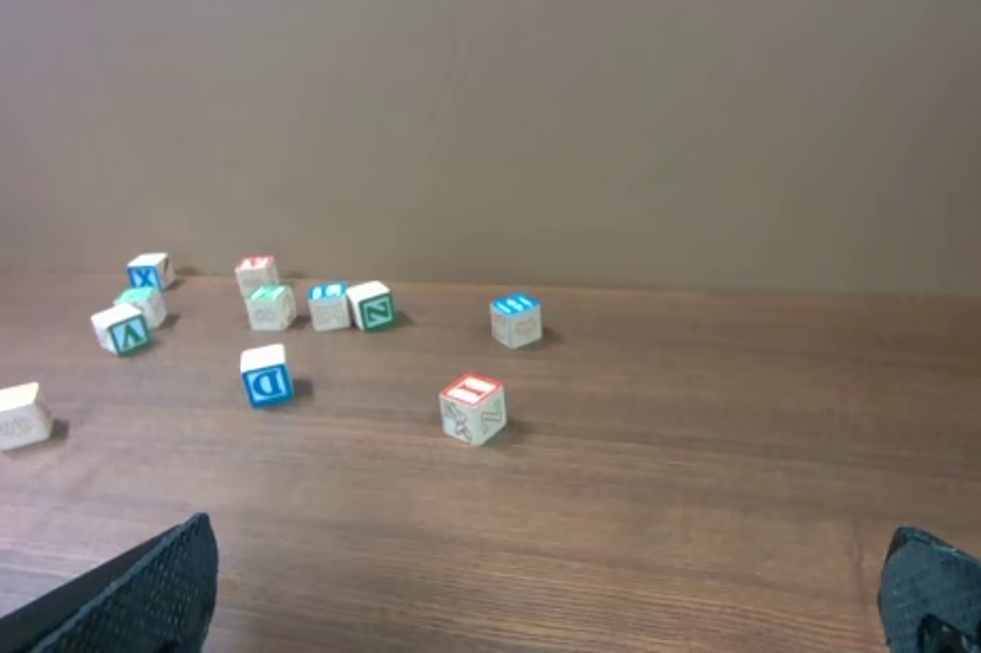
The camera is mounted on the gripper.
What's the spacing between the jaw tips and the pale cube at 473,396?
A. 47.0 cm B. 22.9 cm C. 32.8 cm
C. 32.8 cm
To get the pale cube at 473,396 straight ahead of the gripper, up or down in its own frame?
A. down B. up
A. down
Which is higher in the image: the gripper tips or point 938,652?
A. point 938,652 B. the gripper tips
B. the gripper tips
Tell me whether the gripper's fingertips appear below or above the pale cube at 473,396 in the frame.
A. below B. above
A. below
